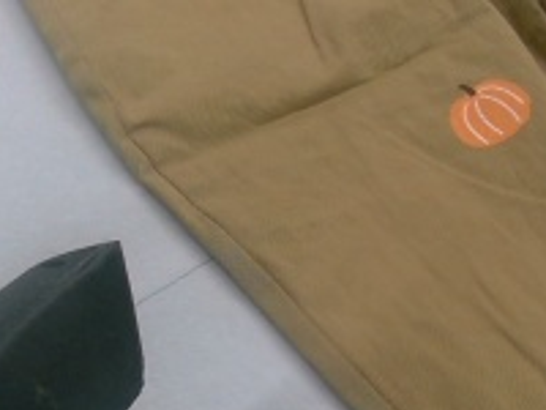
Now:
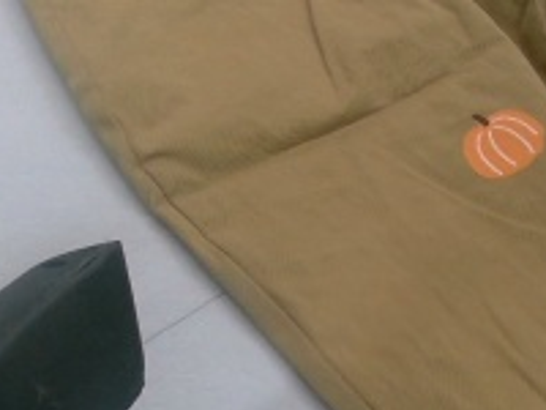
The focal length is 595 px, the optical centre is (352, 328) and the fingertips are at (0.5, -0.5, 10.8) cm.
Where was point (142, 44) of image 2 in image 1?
[129, 17]
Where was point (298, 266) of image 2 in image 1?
[284, 232]
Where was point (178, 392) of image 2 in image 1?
[172, 365]
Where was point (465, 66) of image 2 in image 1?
[452, 37]
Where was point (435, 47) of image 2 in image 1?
[422, 18]
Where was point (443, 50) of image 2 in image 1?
[430, 21]
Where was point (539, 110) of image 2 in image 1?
[525, 80]
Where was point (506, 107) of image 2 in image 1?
[493, 77]
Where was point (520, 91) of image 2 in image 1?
[506, 61]
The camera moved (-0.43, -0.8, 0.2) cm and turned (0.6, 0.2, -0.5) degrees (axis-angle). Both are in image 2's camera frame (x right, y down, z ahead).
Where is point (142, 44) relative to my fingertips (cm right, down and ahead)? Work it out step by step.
In image 1: (129, 17)
Lens distortion: small
Without the rotation = (129, 17) rotated by (-0.6, -0.2, 0.5) degrees = (131, 23)
Disparity in y = 23 − 44 = -21 px
Pixels from centre = 23 − 328 = -305 px
Depth = (focal length × move down − pixels from centre × move ahead) / disparity = (595 × (-0.8) − (-305) × 0.2) / (-21) = (-476 − (-61)) / (-21) = -415 / (-21) = 19.8 cm
Right of the camera = (x − centre x) × depth / focal length = (142 − 352) × 19.8 / 595 = -7.0 cm
Down from the camera = (y − centre y) × depth / focal length = (44 − 328) × 19.8 / 595 = -9.5 cm
Offset = (right, down, depth) − fingertips = (-7.0, -9.5, 19.8) − (0.5, -0.5, 10.8) = (-7.5, -9.0, 9.0) cm
Between the fingers? no
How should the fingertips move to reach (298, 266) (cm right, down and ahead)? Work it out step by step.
In image 1: (284, 232)
Lens distortion: small
Without the rotation = (284, 232) rotated by (-0.6, -0.2, 0.5) degrees = (283, 238)
Disparity in y = 238 − 266 = -28 px
Pixels from centre = 238 − 328 = -90 px
Depth = (focal length × move down − pixels from centre × move ahead) / disparity = (595 × (-0.8) − (-90) × 0.2) / (-28) = (-476 − (-18)) / (-28) = -458 / (-28) = 16.4 cm
Right of the camera = (x − centre x) × depth / focal length = (298 − 352) × 16.4 / 595 = -1.5 cm
Down from the camera = (y − centre y) × depth / focal length = (266 − 328) × 16.4 / 595 = -1.7 cm
Offset = (right, down, depth) − fingertips = (-1.5, -1.7, 16.4) − (0.5, -0.5, 10.8) = (-2.0, -1.2, 5.6) cm
Between the fingers? no
